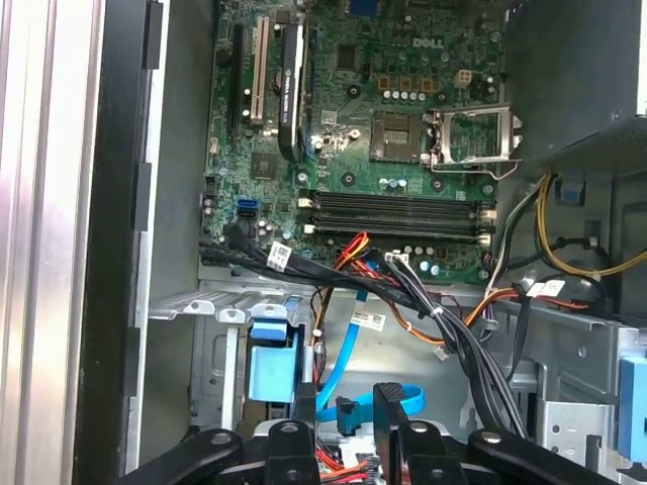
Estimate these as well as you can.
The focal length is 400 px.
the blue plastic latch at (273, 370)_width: 2.1 centimeters.
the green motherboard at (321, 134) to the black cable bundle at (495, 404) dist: 23.7 centimeters.
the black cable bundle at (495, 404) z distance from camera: 23.1 centimeters.
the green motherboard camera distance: 33.8 centimeters.
